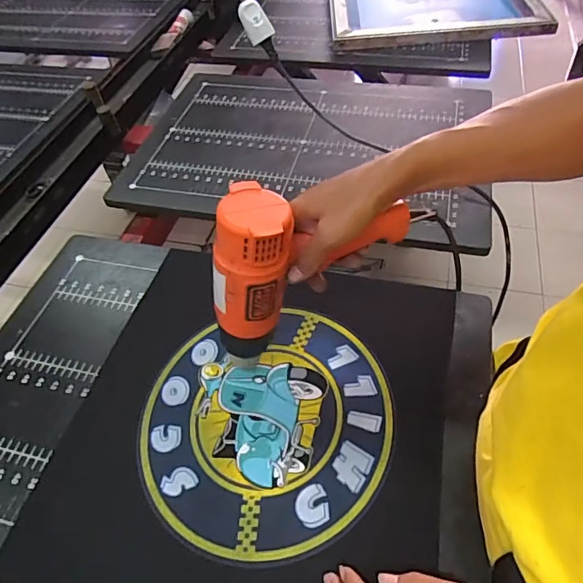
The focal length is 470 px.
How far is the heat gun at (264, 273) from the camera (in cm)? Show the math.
Edges: (214, 231), (408, 231)
Physical size: about 18.2 cm
Apparent size = 408 - 214 = 194 px
Distance from the camera = focal length * physical size / apparent size = 470 * 18.2 / 194 = 44.1 cm
